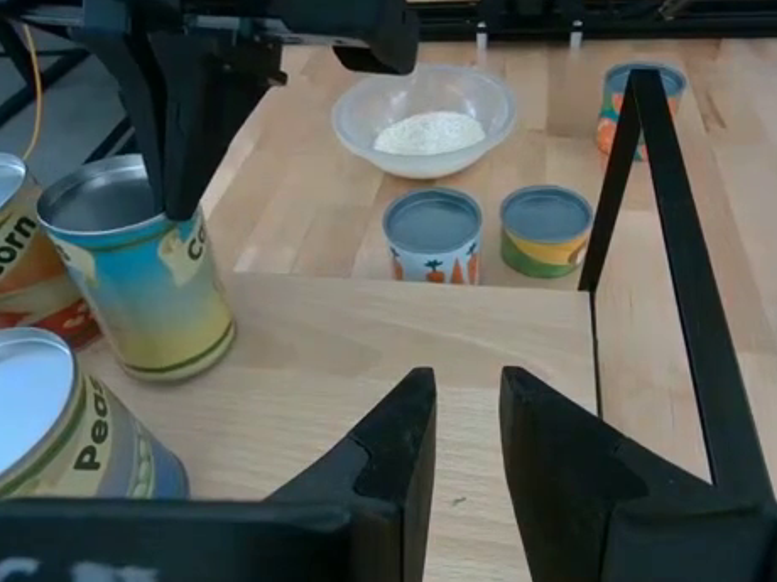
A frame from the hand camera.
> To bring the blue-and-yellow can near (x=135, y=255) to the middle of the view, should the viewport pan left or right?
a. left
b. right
a. left
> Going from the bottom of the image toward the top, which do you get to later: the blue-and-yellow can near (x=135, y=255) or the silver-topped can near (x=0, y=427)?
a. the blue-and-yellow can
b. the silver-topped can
a. the blue-and-yellow can
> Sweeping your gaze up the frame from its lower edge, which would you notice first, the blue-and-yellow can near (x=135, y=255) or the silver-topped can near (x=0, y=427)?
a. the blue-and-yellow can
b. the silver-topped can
b. the silver-topped can
